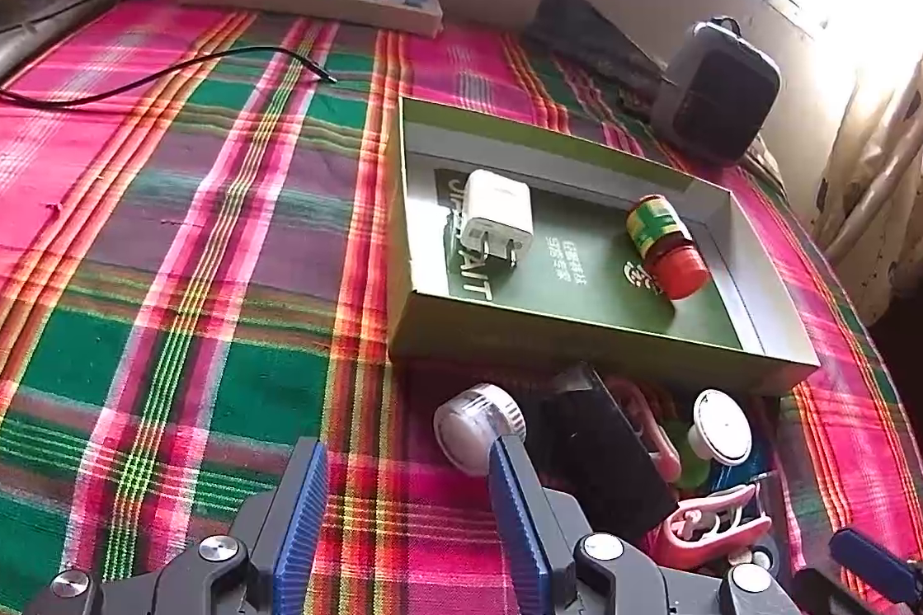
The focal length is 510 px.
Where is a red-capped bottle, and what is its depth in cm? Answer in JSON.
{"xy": [666, 247], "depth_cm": 25.1}
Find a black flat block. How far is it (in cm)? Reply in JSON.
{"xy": [604, 453], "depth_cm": 16.0}
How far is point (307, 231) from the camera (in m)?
0.222
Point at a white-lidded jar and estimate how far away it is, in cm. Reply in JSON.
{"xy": [475, 428], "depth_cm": 15.5}
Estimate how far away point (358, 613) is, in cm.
13.1
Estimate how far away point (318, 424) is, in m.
0.167
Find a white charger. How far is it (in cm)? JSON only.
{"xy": [496, 214], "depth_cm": 22.9}
